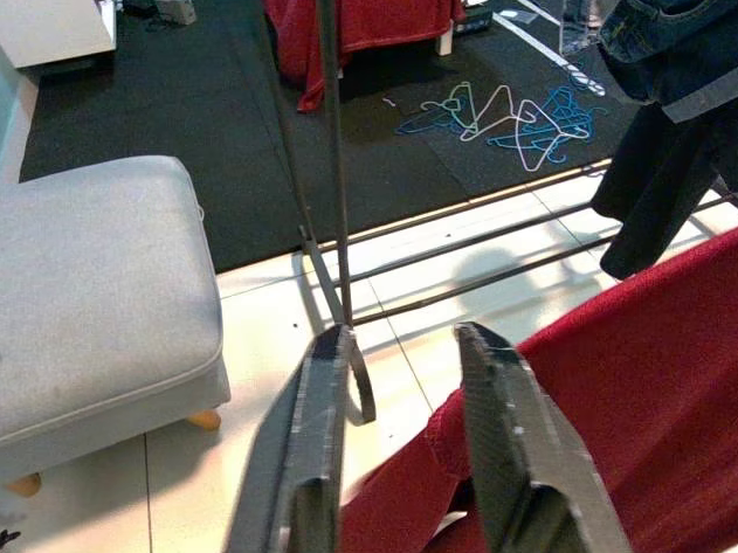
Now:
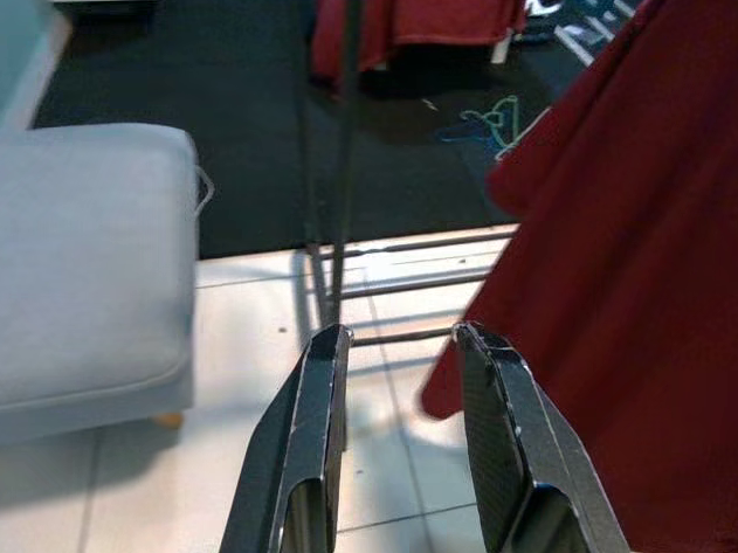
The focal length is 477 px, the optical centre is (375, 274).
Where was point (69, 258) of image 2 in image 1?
[102, 279]
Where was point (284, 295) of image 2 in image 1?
[291, 294]
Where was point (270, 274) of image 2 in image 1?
[275, 277]
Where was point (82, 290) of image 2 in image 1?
[120, 302]
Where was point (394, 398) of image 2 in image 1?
[410, 365]
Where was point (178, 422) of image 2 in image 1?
[216, 420]
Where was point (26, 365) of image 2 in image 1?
[86, 372]
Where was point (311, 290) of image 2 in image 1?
[315, 285]
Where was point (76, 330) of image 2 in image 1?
[123, 335]
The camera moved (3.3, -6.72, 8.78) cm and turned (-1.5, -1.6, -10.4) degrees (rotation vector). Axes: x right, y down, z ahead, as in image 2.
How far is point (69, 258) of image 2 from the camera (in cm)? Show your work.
In image 1: (102, 279)
Lens distortion: small
Corrected for the turn = (102, 279) rotated by (1.5, 1.6, 10.4) degrees = (124, 219)
Shift in x = 124 - 69 = 55 px
Pixels from centre = 124 - 375 = -251 px
Depth = (focal length × move right - pixels from centre × move ahead) / shift = (477 × 3.3 - (-251) × 8.78) / 55 = (1574.1 - (-2203.78)) / 55 = 3777.88 / 55 = 68.7 cm
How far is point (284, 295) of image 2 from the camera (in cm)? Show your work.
In image 1: (291, 294)
Lens distortion: small
Corrected for the turn = (291, 294) rotated by (1.5, 1.6, 10.4) degrees = (304, 267)
Shift in y = 267 - 295 = -28 px
Pixels from centre = 267 - 274 = -7 px
Depth = (focal length × move down - pixels from centre × move ahead) / shift = (477 × (-6.72) - (-7) × 8.78) / (-28) = (-3205.44 - (-61.46)) / (-28) = -3143.98 / (-28) = 112.3 cm
